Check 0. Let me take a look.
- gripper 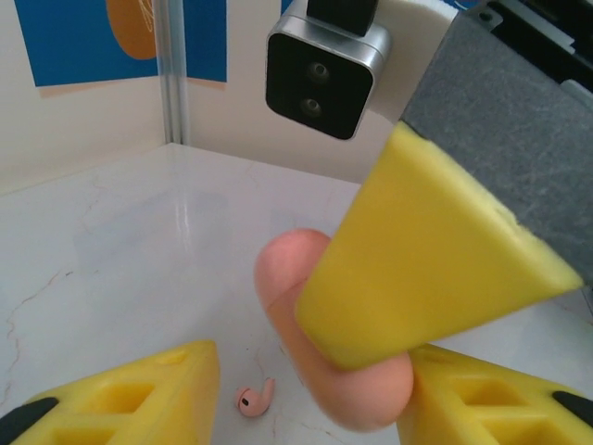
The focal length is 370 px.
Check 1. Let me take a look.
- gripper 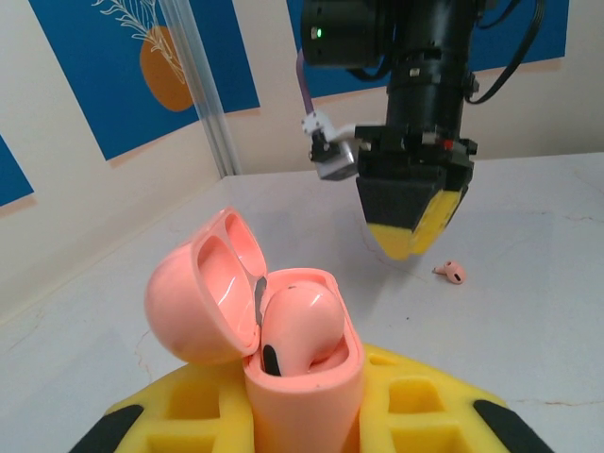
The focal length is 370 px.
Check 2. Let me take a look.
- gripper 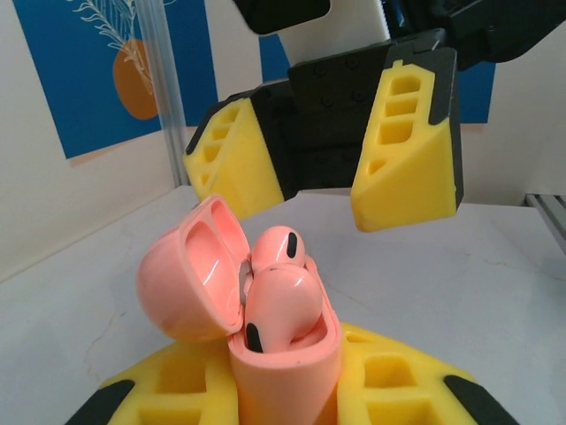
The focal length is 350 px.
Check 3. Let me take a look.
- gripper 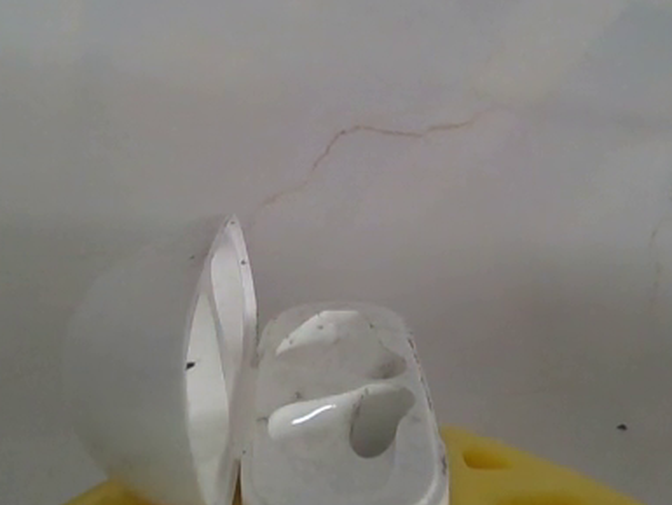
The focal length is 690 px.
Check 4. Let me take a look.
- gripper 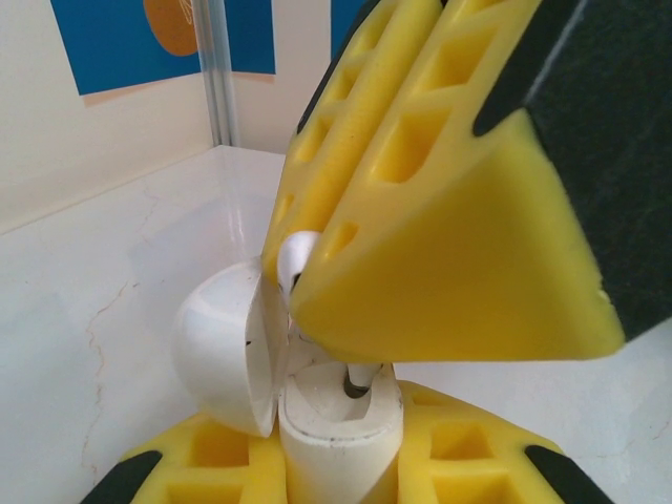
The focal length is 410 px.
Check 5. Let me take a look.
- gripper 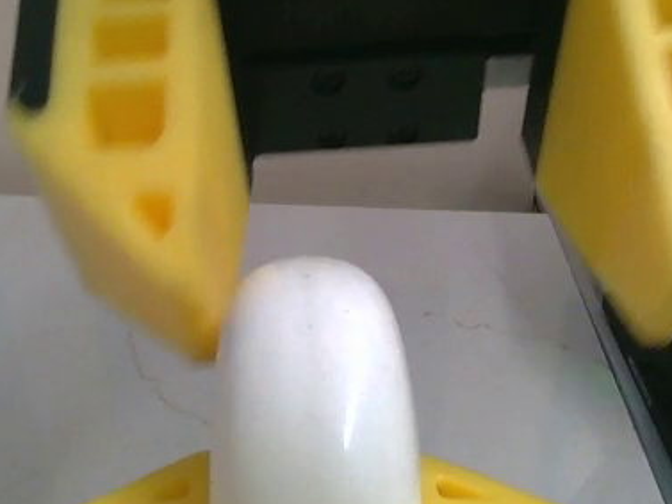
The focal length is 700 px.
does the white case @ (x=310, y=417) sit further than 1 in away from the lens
yep
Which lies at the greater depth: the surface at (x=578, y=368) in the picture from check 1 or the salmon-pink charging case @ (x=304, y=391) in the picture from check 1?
It would be the surface at (x=578, y=368) in the picture from check 1.
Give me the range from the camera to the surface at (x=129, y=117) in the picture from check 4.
Roughly 25.4 in from the viewpoint.
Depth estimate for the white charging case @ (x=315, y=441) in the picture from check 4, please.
It's roughly 2.3 in from the lens.
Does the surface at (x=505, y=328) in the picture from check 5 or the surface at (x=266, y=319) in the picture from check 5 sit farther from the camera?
The farther one is the surface at (x=505, y=328) in the picture from check 5.
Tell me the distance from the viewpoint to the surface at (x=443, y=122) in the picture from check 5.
Somewhere near 6.0 in.
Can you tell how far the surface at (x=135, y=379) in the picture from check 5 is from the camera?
It's 16.9 in away.
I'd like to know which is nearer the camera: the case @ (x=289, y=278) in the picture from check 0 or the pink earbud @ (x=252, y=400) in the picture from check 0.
Pretty sure it's the case.
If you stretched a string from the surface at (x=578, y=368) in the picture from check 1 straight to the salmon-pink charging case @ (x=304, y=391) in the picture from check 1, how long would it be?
Approximately 10.4 in.
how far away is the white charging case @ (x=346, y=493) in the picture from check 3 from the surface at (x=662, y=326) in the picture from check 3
Best guess: 10.5 in.
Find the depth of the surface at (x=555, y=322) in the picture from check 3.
10.6 in.
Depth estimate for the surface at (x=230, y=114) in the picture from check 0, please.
I'd estimate 29.3 in.
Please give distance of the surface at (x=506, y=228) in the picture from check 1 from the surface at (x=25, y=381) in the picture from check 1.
Close to 20.2 in.
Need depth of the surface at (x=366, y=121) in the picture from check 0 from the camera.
Around 25.1 in.
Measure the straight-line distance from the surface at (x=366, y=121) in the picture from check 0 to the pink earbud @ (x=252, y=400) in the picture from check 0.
Around 20.5 in, point to point.
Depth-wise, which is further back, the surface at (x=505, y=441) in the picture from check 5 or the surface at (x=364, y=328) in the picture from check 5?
Probably the surface at (x=505, y=441) in the picture from check 5.
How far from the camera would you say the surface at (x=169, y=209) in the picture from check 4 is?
Its depth is about 21.6 in.
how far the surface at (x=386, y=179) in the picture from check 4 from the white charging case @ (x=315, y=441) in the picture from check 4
Roughly 1.5 in.
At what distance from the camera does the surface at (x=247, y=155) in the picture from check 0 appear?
I'd say 30.1 in.
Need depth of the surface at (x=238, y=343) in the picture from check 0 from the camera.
That's 11.4 in.
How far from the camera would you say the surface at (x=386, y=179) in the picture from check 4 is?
Roughly 2.1 in.
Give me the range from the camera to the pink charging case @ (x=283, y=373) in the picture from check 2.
That's 2.2 in.
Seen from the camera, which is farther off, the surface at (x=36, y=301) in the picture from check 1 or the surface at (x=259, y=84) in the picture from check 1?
The surface at (x=259, y=84) in the picture from check 1 is the more distant one.
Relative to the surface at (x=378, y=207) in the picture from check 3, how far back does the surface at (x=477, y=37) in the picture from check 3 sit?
Roughly 3.3 in farther from the camera.
